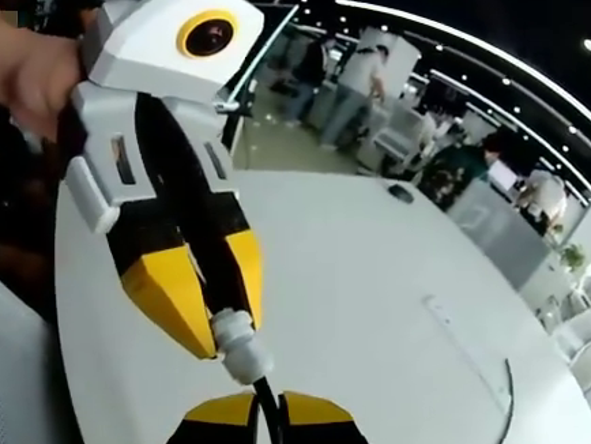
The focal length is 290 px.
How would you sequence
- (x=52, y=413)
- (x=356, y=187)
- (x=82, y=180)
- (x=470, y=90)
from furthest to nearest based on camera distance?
(x=470, y=90) > (x=356, y=187) > (x=52, y=413) > (x=82, y=180)

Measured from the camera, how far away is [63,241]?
302mm

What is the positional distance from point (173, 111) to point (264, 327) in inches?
10.93

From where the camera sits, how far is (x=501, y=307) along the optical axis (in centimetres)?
66.3

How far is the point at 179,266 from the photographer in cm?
9.9

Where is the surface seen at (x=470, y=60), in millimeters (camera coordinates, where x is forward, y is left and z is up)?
(3992, -3309, 3048)

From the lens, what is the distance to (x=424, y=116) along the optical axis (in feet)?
8.353

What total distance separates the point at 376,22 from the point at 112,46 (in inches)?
243.32

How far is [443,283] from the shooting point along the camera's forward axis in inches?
23.88

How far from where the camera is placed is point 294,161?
300.9cm

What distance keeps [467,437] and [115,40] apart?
1.851ft

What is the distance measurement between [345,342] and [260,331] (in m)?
0.121

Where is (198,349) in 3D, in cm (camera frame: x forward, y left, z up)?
(9.9, 3.7, -4.9)

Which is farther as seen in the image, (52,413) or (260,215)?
(260,215)

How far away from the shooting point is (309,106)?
420.2 cm

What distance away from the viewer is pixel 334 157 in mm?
3586

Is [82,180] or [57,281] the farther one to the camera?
[57,281]

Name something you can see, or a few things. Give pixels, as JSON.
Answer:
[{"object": "cable gland", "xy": [234, 338]}]
